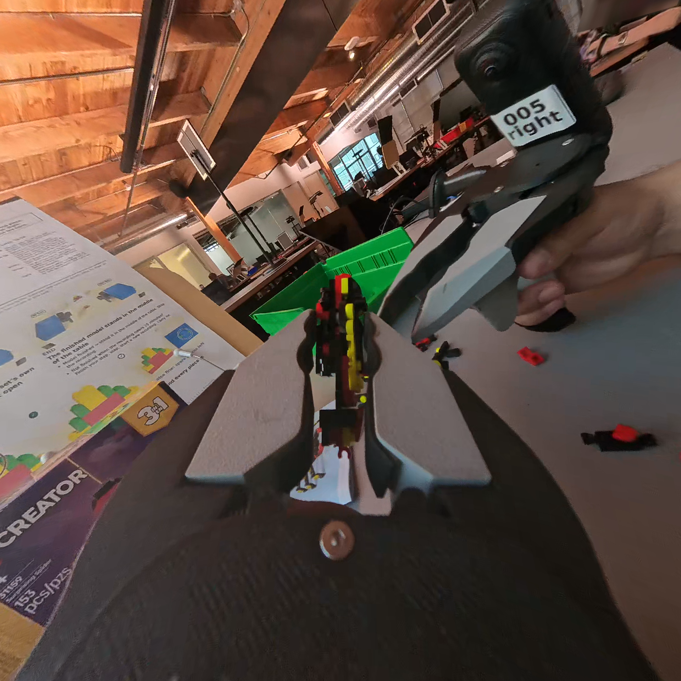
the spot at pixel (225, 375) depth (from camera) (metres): 0.09
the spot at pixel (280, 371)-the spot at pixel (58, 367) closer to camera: spot at pixel (280, 371)
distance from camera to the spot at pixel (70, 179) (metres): 4.28
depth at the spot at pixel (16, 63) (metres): 2.59
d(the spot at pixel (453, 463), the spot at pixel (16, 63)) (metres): 4.65
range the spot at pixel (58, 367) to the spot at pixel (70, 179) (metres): 5.99
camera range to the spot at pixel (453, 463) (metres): 0.07
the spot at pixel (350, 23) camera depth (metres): 4.40
